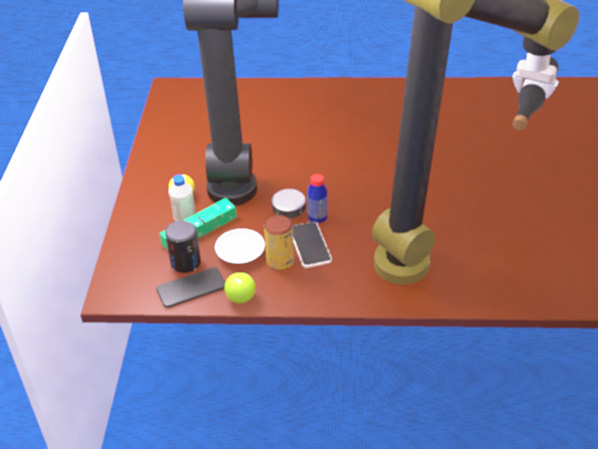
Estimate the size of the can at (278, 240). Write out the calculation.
Real size ≈ 13.0 cm
Edge pixels: (277, 215), (281, 268)
Size in pixels = √((281 − 277)² + (268 − 215)²) = 53 px
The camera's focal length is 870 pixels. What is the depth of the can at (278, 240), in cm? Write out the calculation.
Distance = focal length × real size ÷ size in pixels = 870 × 13.0 ÷ 53 = 213.4 cm
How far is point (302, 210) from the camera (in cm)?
221.1
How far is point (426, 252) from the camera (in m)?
2.003
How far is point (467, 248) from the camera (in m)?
2.111
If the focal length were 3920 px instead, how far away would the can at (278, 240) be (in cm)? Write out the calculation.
Distance = focal length × real size ÷ size in pixels = 3920 × 13.0 ÷ 53 = 961.5 cm
